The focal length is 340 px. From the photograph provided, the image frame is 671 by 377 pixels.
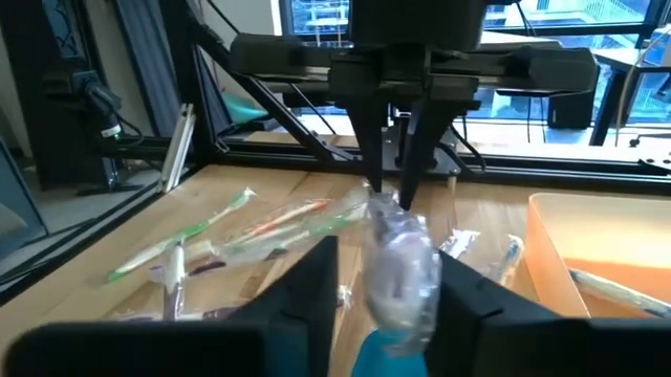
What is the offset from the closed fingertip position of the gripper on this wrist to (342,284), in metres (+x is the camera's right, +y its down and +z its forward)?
(-0.011, 0.072, 0.209)

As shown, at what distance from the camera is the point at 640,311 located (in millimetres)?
272

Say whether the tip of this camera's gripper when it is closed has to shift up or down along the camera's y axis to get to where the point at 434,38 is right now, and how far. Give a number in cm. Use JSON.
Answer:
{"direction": "up", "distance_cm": 8.6}

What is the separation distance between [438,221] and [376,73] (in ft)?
0.87

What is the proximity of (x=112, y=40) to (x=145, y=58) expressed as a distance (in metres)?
0.20

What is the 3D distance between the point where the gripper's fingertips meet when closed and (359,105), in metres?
0.11

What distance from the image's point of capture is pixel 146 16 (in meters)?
2.31

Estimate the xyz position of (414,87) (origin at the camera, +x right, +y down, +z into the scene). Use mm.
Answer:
(38, -53, 179)

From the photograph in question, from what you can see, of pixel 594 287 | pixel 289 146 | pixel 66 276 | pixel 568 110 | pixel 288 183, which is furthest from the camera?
pixel 568 110

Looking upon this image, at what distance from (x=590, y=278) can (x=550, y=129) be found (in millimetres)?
3221

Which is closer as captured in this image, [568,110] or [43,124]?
[43,124]

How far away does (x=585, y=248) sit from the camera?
334 mm

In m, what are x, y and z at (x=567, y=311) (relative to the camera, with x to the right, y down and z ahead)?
(0.151, 0.083, 0.226)

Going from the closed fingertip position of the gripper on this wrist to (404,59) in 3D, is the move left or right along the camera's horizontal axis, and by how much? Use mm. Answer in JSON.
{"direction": "right", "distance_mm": 22}

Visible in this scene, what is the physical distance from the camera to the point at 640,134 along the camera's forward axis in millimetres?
2712

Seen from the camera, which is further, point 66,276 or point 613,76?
point 613,76

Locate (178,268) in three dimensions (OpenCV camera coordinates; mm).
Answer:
(-163, 81, 336)

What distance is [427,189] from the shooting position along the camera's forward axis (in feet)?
1.58

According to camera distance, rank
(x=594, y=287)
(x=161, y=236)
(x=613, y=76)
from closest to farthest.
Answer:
(x=594, y=287)
(x=161, y=236)
(x=613, y=76)

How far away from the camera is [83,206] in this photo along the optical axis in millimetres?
2116

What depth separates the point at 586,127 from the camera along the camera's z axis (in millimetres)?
2830

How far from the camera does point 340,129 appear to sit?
2.427ft

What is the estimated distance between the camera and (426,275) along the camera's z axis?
7.8 centimetres

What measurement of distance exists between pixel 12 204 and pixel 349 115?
2366mm

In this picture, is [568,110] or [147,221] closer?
[147,221]

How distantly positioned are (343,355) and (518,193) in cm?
34.1

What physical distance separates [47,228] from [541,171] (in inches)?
95.92
